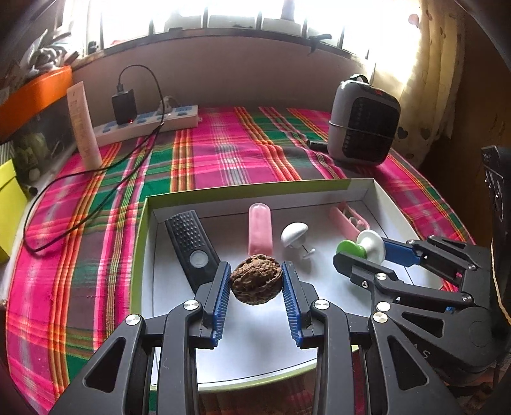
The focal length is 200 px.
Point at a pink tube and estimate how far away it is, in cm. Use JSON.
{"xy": [259, 214], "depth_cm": 15.7}
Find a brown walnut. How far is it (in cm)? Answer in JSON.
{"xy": [256, 280], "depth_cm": 10.2}
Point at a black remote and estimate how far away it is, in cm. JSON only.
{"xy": [197, 257], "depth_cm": 13.0}
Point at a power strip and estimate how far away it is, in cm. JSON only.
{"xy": [181, 117], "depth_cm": 30.7}
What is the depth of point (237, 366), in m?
0.100
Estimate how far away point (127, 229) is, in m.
0.165
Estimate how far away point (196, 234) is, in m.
0.143
